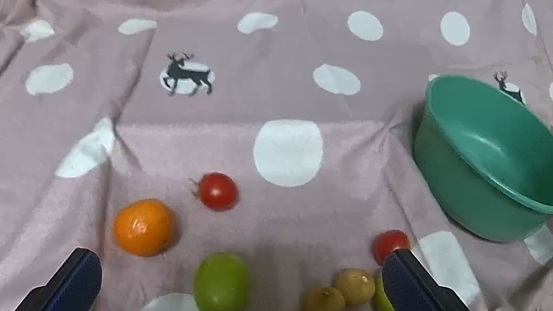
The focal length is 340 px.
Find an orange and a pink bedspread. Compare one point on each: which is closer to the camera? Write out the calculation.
Orange: pixel (143, 224), depth ≈ 21.8 cm
Pink bedspread: pixel (317, 31), depth ≈ 52.6 cm
Compare the depths: 21.8 < 52.6
Closer to the camera: orange
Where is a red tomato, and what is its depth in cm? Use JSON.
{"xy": [393, 239], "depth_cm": 23.6}
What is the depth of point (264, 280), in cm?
23.2
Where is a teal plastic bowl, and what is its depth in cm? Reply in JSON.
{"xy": [491, 162], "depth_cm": 34.2}
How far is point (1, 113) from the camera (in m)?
0.329
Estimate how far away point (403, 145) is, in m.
0.314
